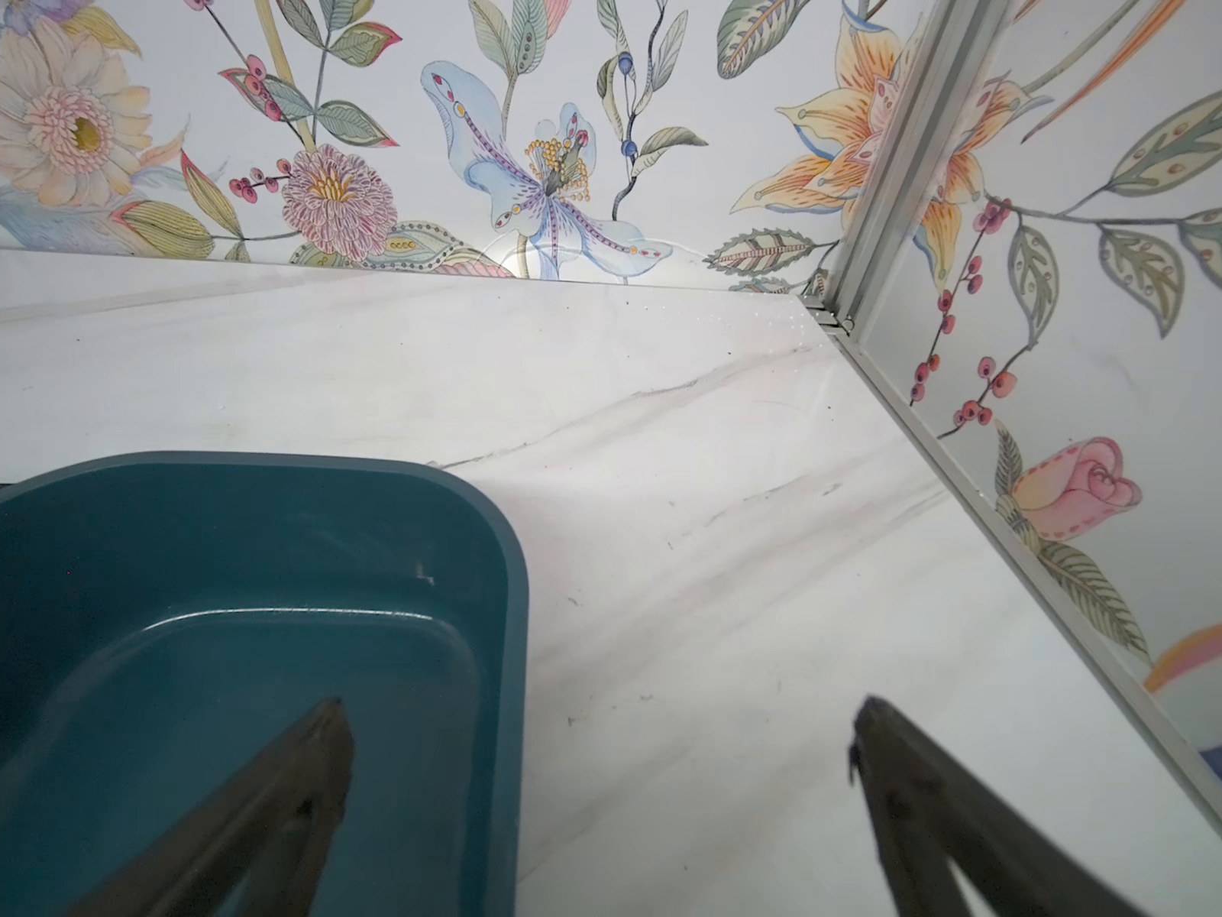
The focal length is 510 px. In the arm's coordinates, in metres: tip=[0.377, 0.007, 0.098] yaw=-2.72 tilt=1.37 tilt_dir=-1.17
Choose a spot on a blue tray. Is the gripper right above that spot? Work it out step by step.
Blue tray: pixel (136, 609)
Spot straight below the gripper: (564, 868)
Offset right in the picture ≈ -0.152 m
Offset up in the picture ≈ 0.063 m
Picture right, in the arm's axes = (cos(yaw), sin(yaw)) = (cos(-2.72), sin(-2.72)) = (-0.912, -0.409)
Picture up, in the arm's axes = (-sin(yaw), cos(yaw)) = (0.409, -0.912)
Move = offset right × picture right + offset up × picture up = -0.152 × (-0.912, -0.409) + 0.063 × (0.409, -0.912) = (0.164, 0.005) m
Goal = tip + move = (0.377, 0.007) + (0.164, 0.005) = (0.541, 0.012) m
Length of the move = √(0.164² + 0.005²) = 0.164 m
Lined up (within 0.02 m)? 0.164 ≥ 0.02, so no
